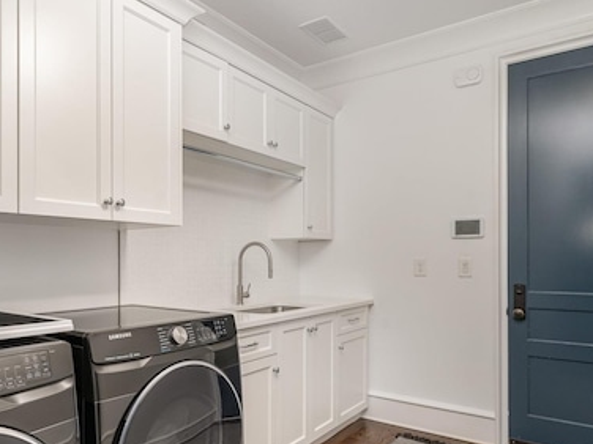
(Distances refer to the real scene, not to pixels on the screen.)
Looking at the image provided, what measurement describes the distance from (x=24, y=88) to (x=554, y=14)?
2.90 m

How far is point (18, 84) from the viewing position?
59.0 inches

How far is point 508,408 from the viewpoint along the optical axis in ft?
9.80

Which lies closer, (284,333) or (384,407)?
(284,333)

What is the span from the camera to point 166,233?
2.52 m

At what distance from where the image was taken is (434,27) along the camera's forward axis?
3.29 meters

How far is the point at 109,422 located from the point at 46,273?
33.7 inches

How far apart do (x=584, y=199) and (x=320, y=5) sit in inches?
73.0

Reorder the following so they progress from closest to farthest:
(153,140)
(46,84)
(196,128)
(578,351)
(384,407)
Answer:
(46,84)
(153,140)
(196,128)
(578,351)
(384,407)

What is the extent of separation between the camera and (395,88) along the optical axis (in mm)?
3516

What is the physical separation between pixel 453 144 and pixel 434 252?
0.72m

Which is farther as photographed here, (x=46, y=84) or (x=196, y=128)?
(x=196, y=128)

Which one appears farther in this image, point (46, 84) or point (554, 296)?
point (554, 296)

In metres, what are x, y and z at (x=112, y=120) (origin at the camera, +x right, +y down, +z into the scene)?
(-0.71, -0.39, 1.80)

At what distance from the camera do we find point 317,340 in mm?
2783

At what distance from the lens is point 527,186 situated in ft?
9.99

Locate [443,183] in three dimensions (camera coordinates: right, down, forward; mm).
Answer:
(952, -240, 3290)

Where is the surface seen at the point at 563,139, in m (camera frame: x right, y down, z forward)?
(1.52, -0.46, 2.97)

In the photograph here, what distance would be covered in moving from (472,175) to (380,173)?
60cm

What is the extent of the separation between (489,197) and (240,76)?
170cm

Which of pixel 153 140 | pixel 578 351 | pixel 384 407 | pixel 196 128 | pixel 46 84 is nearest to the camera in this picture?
pixel 46 84

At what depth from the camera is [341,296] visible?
3558mm

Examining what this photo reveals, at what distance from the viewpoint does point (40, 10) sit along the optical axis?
62.1 inches
